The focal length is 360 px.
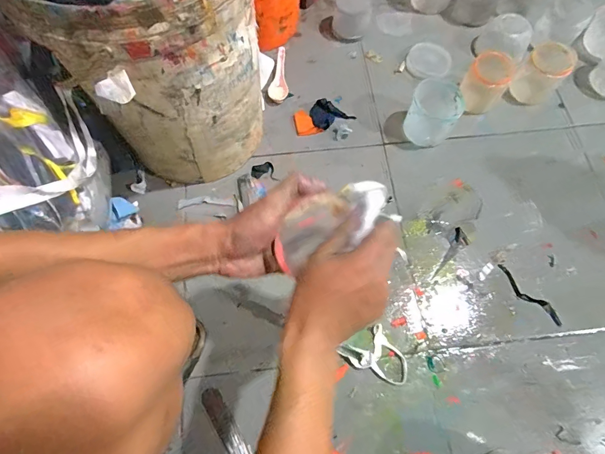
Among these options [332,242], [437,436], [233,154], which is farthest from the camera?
[233,154]

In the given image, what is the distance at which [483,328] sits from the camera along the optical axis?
1.996ft

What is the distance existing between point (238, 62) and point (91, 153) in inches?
9.74

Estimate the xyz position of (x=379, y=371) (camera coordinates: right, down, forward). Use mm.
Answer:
(122, 230, 575)

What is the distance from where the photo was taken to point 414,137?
0.733 metres

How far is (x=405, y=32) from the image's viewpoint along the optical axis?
84.1 cm

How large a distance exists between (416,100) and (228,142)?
38.1cm

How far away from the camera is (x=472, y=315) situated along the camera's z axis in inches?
24.31

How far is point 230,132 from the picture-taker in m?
0.595

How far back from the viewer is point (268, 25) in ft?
2.473

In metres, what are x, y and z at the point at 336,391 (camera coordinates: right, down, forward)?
(0.053, 0.256, 0.563)

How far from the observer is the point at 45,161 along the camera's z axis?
1.495 feet

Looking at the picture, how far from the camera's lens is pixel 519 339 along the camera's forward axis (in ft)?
1.966

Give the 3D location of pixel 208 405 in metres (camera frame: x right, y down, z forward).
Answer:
(-0.147, 0.277, 0.562)

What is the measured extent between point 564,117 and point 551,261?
1.064 feet

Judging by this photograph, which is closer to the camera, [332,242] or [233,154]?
[332,242]

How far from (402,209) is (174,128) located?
43.1 centimetres

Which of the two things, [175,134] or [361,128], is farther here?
[361,128]

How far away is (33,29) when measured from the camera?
377 mm

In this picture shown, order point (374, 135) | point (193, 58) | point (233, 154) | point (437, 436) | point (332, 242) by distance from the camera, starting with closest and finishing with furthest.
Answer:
point (332, 242) < point (193, 58) < point (437, 436) < point (233, 154) < point (374, 135)

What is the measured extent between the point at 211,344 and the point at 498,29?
2.876 ft

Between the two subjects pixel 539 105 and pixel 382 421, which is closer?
pixel 382 421

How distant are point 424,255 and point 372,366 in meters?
0.216
